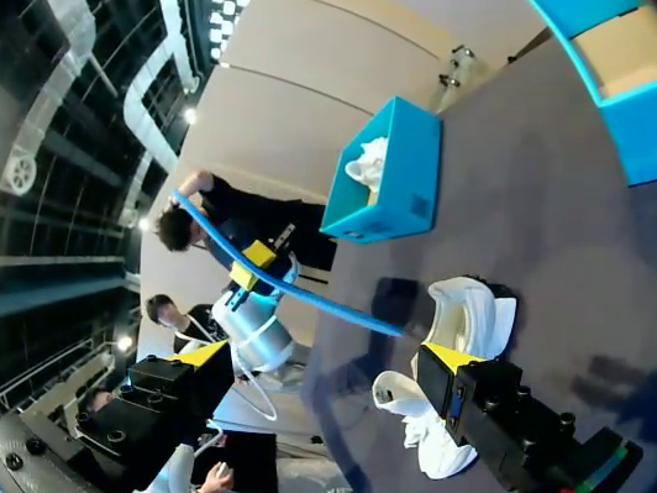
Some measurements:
What's the camera depth reading for the point at (267, 38), in m? Leave out the unit.

1.54

How far off is the point at (274, 83) from the point at (269, 131), in m? Leave out the unit.

0.41

What is the distance between the point at (154, 85) and the point at (267, 38), measured point to point, in m? Leave out the unit.

3.87

Figure out whether the point at (269, 131) or the point at (199, 47) is nearer the camera.

point at (269, 131)

Looking at this photo, what's the depth of the point at (274, 83), in m? Leave out the unit.

1.72

